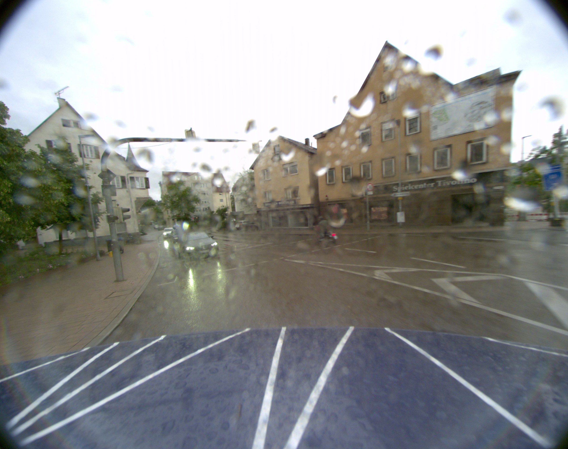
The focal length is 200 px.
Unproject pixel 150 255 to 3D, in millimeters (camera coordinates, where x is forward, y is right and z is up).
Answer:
(15406, -10294, -2408)

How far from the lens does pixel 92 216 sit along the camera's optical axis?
13386 mm

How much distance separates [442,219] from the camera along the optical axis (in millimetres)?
14793

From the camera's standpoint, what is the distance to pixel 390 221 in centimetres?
1697

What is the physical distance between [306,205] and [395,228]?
8.80 metres

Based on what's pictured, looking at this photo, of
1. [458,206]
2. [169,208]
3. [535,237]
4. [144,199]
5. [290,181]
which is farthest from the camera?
[169,208]

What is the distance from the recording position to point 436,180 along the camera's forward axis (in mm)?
14606

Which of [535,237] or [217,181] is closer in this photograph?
[535,237]

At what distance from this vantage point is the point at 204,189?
66.9 meters

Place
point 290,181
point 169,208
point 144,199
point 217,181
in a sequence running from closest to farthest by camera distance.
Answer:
point 290,181, point 144,199, point 169,208, point 217,181

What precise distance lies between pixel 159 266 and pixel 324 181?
15869 mm

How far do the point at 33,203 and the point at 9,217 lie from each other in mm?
804

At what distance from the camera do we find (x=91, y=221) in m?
13.3

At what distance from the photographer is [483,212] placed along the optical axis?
15.3 metres

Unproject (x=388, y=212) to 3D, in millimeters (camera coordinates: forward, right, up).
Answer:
(16946, 8836, 992)

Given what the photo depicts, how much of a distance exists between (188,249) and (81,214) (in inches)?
427

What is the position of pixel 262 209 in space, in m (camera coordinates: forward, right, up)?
(25.85, -2.78, 1.97)

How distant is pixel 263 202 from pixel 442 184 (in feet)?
61.0

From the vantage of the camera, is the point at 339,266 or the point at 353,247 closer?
the point at 339,266

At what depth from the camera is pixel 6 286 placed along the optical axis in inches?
267

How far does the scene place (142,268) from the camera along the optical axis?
1063 cm

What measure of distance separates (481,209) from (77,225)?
30605 millimetres

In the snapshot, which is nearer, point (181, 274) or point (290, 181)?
point (181, 274)
